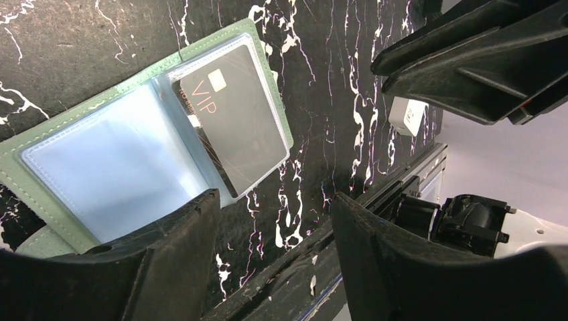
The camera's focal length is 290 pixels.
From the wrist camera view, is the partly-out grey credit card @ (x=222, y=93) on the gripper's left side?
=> yes
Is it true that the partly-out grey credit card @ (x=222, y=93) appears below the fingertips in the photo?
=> no
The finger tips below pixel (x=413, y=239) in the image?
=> no
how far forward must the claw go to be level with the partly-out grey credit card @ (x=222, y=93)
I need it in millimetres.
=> 59 millimetres
